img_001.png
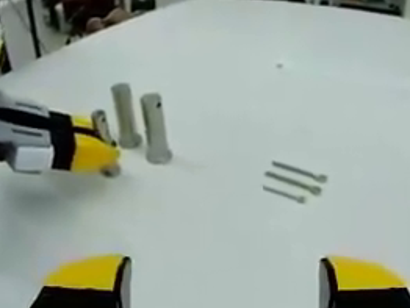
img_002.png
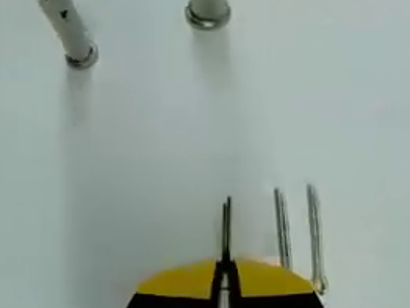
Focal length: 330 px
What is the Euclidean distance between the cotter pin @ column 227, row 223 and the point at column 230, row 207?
0.7 centimeters
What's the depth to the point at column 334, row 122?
16.3 centimeters
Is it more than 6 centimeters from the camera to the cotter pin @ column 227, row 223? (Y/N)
Y
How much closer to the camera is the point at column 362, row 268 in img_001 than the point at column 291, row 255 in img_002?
5.2 centimeters
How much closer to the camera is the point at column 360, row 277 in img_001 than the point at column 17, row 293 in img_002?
4.3 centimeters
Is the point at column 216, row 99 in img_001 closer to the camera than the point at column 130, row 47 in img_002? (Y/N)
N
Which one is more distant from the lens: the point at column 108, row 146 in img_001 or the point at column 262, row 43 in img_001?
the point at column 262, row 43 in img_001
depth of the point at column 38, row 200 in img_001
27.2 centimeters
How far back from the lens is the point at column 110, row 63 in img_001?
55.3 centimeters
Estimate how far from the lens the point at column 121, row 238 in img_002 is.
14.3 centimeters
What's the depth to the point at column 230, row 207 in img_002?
14.9 centimeters
